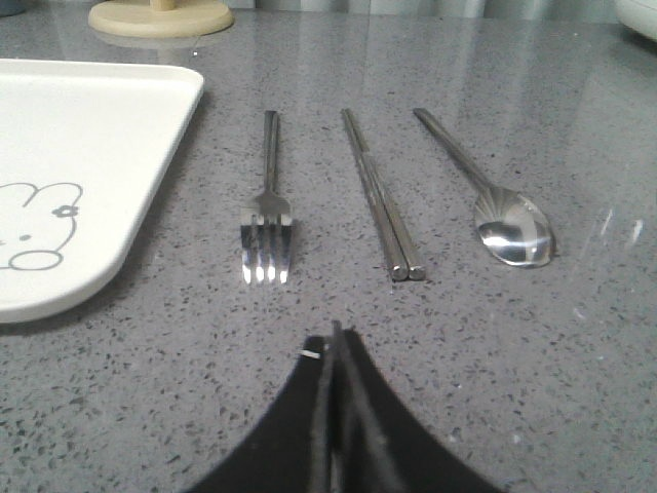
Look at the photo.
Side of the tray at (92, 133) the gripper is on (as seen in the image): right
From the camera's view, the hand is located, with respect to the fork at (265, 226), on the right.
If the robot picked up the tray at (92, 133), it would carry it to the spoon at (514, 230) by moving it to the right in the frame.
